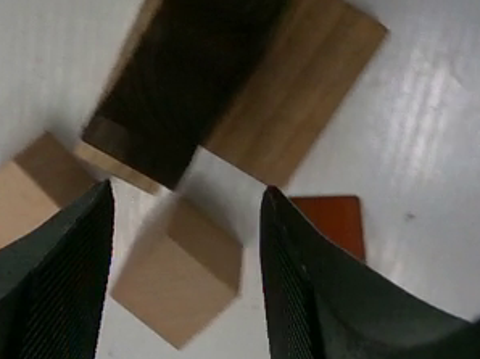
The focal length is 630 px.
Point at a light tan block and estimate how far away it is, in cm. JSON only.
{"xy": [176, 280], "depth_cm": 19.2}
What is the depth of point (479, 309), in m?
0.216
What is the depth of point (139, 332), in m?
0.234
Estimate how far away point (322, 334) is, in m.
0.069
